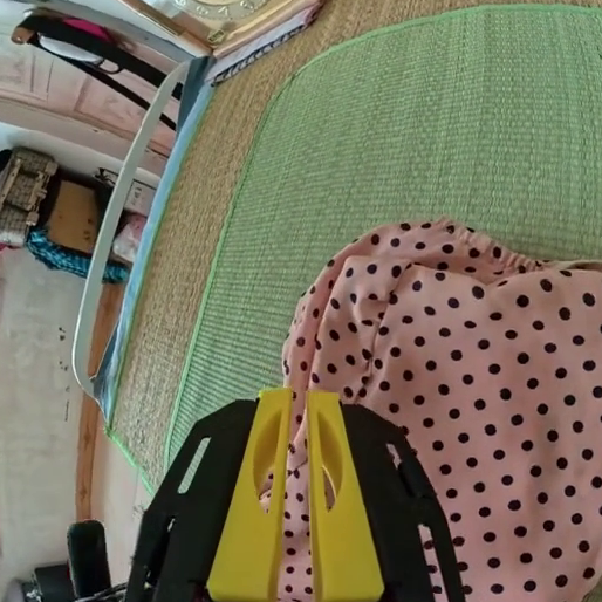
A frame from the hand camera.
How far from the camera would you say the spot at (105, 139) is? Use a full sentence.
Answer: In this image, the depth of the spot at (105, 139) is roughly 159.1 cm.
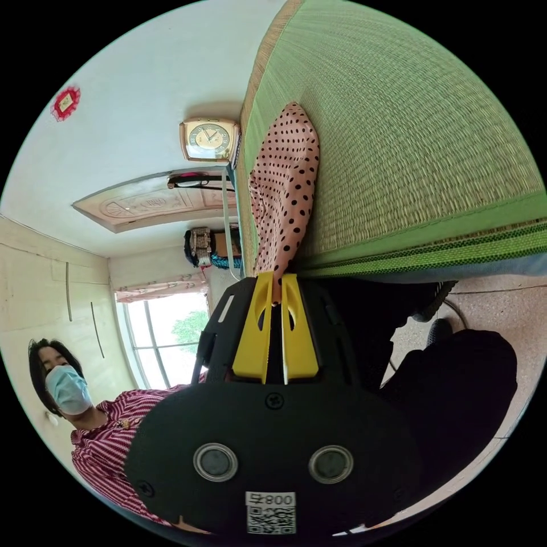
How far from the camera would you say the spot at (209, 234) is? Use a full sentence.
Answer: In this image, the depth of the spot at (209, 234) is roughly 241.3 cm.
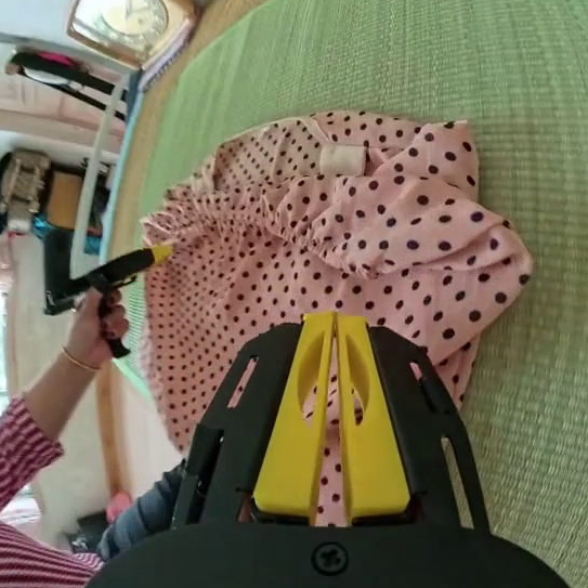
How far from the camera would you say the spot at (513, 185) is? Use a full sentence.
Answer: In this image, the depth of the spot at (513, 185) is roughly 17.9 cm.
